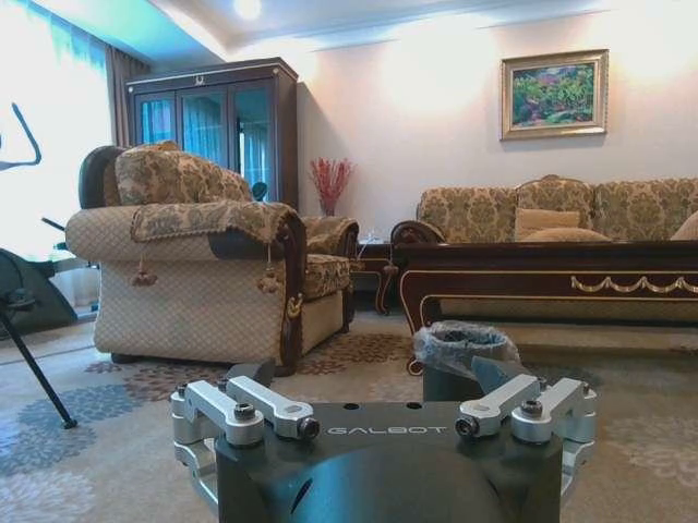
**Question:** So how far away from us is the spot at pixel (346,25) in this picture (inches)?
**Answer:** 148.0

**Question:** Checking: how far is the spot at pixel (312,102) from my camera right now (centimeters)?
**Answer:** 388.4

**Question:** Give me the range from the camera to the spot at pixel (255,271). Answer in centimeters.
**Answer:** 160.4

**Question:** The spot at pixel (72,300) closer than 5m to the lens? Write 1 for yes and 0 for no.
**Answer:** 1

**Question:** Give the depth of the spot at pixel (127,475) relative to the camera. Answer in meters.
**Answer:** 0.939

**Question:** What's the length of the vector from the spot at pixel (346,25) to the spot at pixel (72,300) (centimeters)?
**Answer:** 325.8

